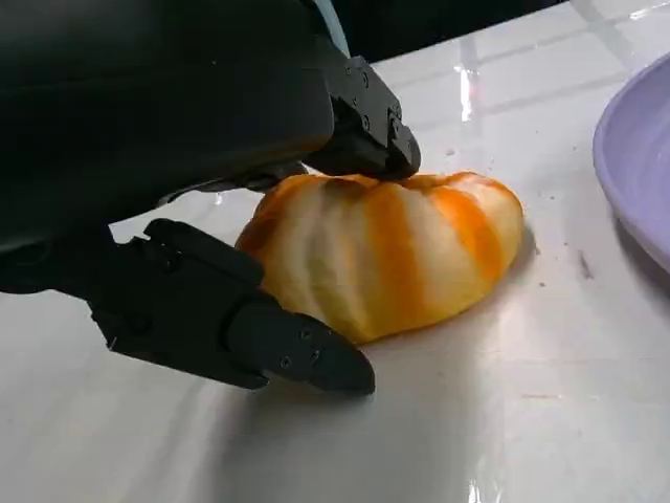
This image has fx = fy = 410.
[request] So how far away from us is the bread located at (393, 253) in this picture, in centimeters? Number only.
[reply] 13.0
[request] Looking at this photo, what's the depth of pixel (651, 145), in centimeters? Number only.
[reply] 14.7
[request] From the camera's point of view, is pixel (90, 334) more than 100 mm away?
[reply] Yep.
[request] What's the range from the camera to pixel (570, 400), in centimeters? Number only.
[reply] 10.7
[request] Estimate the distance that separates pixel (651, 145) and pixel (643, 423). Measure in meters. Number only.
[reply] 0.102
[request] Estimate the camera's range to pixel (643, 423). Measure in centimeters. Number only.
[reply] 9.7
